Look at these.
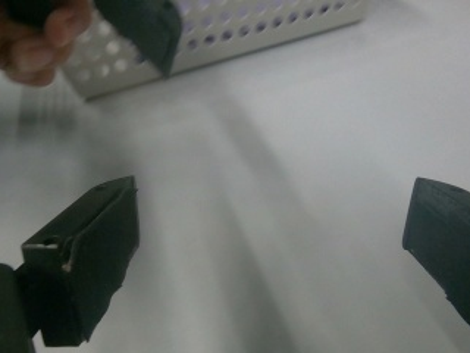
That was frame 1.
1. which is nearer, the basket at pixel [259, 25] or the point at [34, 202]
the point at [34, 202]
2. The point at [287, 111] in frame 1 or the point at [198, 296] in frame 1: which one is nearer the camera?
the point at [198, 296] in frame 1
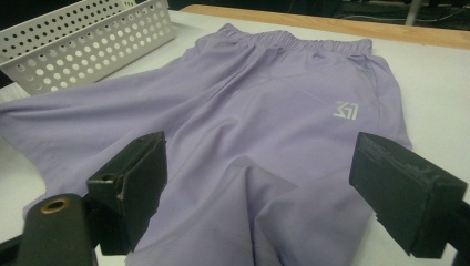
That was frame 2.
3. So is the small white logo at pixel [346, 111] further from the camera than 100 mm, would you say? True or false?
true
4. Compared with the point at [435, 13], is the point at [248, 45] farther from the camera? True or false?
false
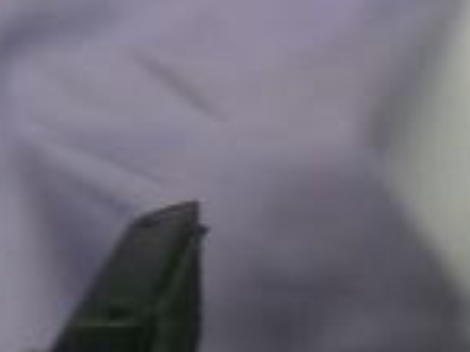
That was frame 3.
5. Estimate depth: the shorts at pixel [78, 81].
about 228 mm
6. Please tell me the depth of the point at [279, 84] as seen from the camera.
about 211 mm
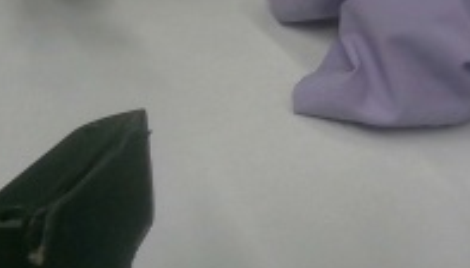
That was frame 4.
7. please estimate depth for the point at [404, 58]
about 184 mm
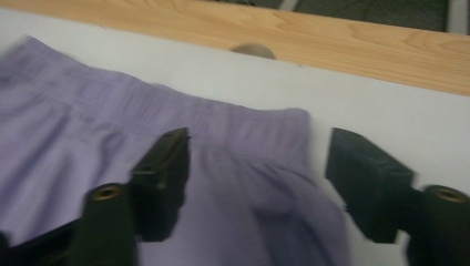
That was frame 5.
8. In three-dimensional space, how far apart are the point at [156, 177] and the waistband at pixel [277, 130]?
about 102 mm
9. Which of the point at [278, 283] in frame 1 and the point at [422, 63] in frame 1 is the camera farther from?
the point at [422, 63] in frame 1
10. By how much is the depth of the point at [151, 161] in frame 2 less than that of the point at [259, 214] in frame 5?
28 mm
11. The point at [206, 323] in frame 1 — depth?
about 156 mm
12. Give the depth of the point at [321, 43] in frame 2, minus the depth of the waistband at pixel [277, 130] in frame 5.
204 mm
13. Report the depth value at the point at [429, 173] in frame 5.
about 139 mm
